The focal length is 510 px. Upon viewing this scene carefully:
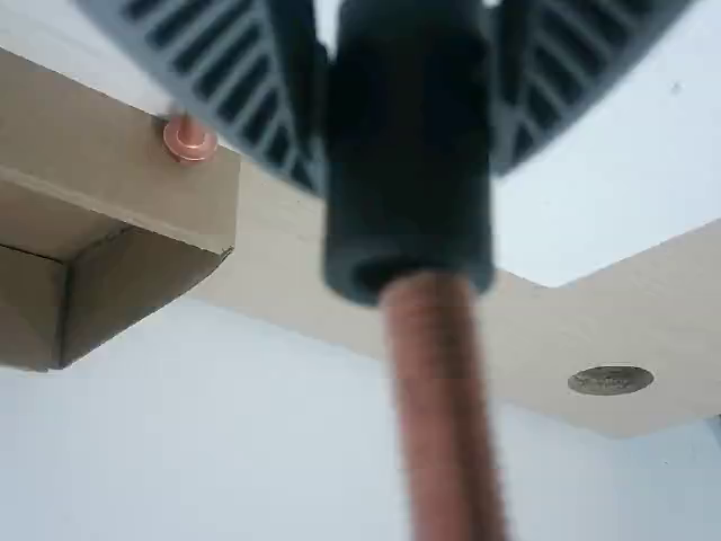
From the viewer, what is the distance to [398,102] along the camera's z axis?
0.276 feet

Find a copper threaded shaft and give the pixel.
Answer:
(445,407)

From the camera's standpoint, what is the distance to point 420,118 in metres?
0.08

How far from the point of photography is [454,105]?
8.5 centimetres

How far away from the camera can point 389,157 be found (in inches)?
3.24

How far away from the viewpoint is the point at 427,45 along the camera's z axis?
86 mm

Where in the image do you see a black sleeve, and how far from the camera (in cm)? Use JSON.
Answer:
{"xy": [408, 148], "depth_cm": 8.2}
